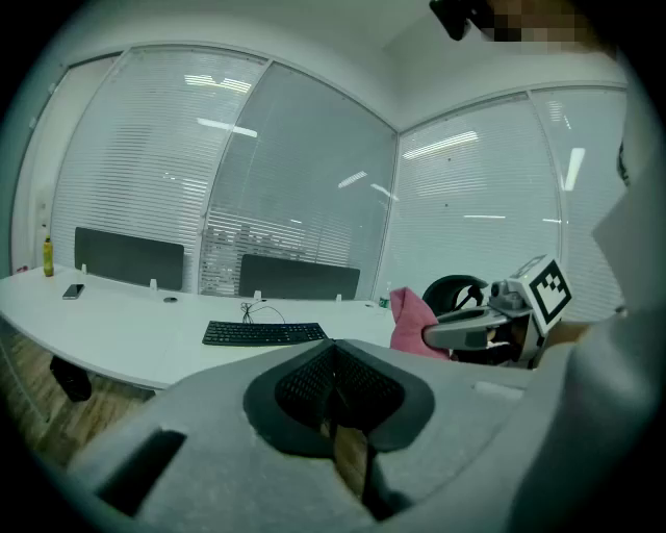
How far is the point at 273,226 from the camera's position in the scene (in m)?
0.84

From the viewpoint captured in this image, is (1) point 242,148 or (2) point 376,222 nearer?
(1) point 242,148

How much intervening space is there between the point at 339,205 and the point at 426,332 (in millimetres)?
985

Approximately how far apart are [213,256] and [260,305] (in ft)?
1.19

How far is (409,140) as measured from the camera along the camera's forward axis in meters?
1.08

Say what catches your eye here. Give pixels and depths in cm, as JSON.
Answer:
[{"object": "cloth", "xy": [411, 323], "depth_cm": 18.2}, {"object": "keyboard", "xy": [263, 332], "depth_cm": 51.3}]

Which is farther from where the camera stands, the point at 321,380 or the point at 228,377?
the point at 321,380

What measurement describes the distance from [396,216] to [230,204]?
1.16 m

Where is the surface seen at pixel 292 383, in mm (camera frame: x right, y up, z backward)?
(-19, -57, -63)

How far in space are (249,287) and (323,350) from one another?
83.7 cm

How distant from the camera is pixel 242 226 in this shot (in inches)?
29.95

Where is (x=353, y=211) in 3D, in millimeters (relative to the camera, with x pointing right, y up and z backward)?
(141, 379, -1086)

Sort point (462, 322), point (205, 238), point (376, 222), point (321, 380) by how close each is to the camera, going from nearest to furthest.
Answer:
point (321, 380)
point (462, 322)
point (205, 238)
point (376, 222)

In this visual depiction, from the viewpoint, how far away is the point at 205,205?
24.73 inches

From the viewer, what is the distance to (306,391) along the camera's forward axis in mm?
71

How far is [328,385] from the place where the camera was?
9.1 centimetres

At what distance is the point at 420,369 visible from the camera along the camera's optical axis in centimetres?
6.3

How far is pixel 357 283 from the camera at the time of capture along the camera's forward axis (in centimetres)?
116.5
